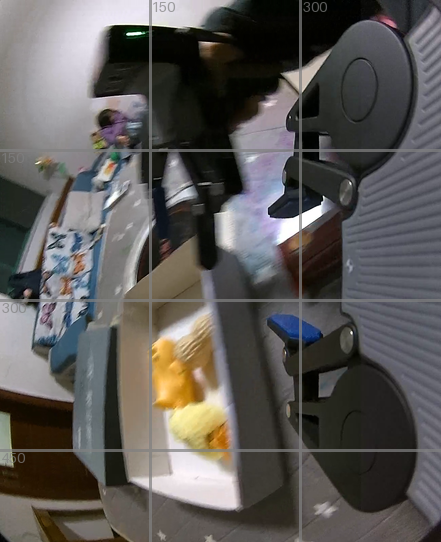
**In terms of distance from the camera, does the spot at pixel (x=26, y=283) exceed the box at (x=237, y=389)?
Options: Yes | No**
Yes

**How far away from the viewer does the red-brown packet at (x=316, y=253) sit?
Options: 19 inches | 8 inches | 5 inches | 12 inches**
8 inches

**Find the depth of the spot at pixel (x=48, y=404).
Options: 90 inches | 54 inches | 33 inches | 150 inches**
54 inches

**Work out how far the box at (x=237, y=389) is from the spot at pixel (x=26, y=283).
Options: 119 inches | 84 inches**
84 inches

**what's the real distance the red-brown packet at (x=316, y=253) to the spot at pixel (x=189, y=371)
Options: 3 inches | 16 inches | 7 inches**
7 inches

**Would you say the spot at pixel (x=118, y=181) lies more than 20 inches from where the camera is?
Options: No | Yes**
Yes

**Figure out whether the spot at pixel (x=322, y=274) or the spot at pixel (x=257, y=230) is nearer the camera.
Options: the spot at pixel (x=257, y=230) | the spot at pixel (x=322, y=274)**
the spot at pixel (x=322, y=274)

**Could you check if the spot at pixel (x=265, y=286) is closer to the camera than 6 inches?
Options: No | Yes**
No

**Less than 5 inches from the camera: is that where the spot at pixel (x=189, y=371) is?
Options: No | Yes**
No

